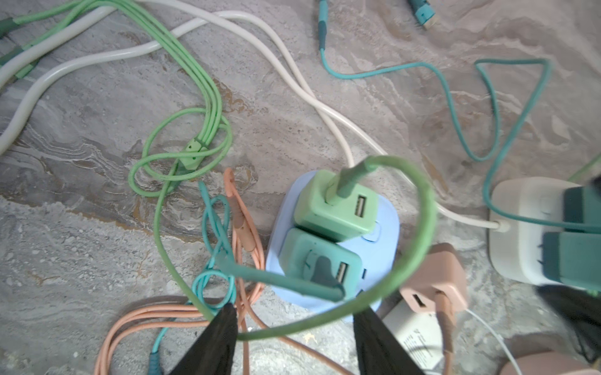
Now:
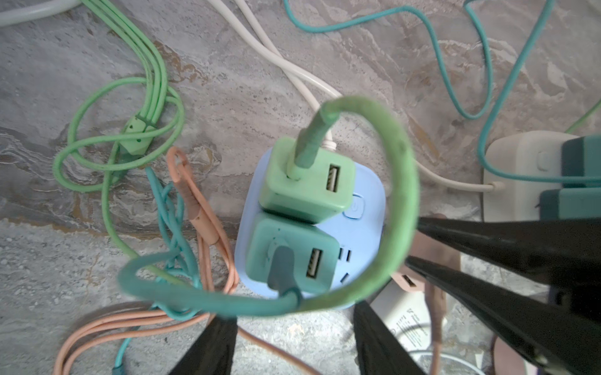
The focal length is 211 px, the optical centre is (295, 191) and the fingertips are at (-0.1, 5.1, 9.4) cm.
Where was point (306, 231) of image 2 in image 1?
[335, 247]
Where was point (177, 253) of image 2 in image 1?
[222, 256]
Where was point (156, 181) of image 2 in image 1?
[207, 193]
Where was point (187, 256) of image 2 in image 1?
[230, 259]
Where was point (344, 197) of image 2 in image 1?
[369, 222]
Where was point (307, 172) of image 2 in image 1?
[343, 200]
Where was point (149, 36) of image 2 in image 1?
[210, 75]
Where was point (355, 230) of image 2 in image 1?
[371, 251]
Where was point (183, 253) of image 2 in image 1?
[227, 256]
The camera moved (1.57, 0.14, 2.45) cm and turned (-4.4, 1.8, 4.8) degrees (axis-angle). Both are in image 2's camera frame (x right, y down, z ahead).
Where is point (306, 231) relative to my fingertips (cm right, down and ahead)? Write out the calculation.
Match in image 1: (335, 247)
Lens distortion: small
Without the rotation = (335, 247) rotated by (4.4, -1.8, -4.8) degrees = (331, 227)
Disparity in x = 331 - 306 = 25 px
Pixels from centre = 331 - 295 = 36 px
Depth = (focal length × move right - pixels from centre × move ahead) / disparity = (211 × 1.57 - 36 × 2.45) / 25 = (331.27 - 88.2) / 25 = 243.07 / 25 = 9.7 cm
Right of the camera = (x - centre x) × depth / focal length = (306 - 295) × 9.7 / 211 = 0.5 cm
Down from the camera = (y - centre y) × depth / focal length = (231 - 191) × 9.7 / 211 = 1.8 cm
Offset = (right, down, depth) - fingertips = (0.5, 1.8, 9.7) - (-0.1, 5.1, 9.4) = (0.6, -3.3, 0.3) cm
Would closing now pinch that exact spot? no
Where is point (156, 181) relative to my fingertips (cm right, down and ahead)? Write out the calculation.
Match in image 1: (207, 193)
Lens distortion: small
Without the rotation = (207, 193) rotated by (4.4, -1.8, -4.8) degrees = (199, 184)
Disparity in x = 199 - 156 = 43 px
Pixels from centre = 199 - 295 = -96 px
Depth = (focal length × move right - pixels from centre × move ahead) / disparity = (211 × 1.57 - (-96) × 2.45) / 43 = (331.27 - (-235.2)) / 43 = 566.47 / 43 = 13.2 cm
Right of the camera = (x - centre x) × depth / focal length = (156 - 295) × 13.2 / 211 = -8.7 cm
Down from the camera = (y - centre y) × depth / focal length = (181 - 191) × 13.2 / 211 = -0.6 cm
Offset = (right, down, depth) - fingertips = (-8.7, -0.6, 13.2) - (-0.1, 5.1, 9.4) = (-8.6, -5.7, 3.8) cm
Would closing now pinch that exact spot? no
